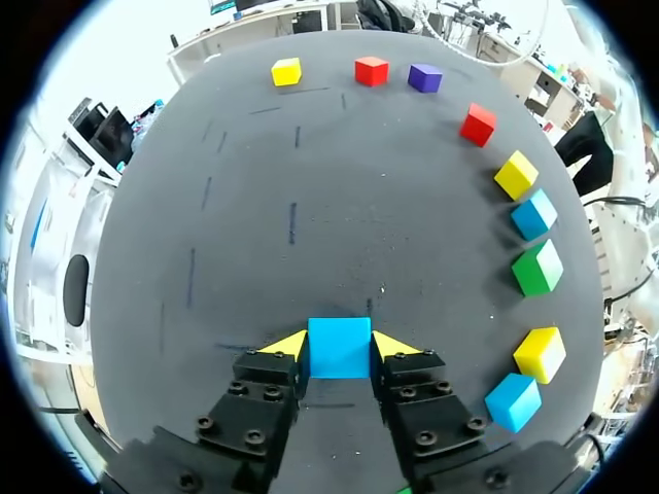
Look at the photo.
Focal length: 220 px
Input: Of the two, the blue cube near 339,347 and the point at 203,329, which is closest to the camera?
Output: blue cube near 339,347
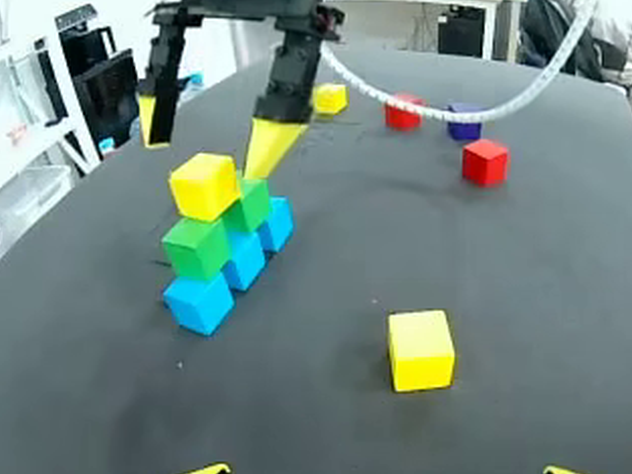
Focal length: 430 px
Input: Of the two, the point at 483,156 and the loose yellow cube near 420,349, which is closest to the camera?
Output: loose yellow cube near 420,349
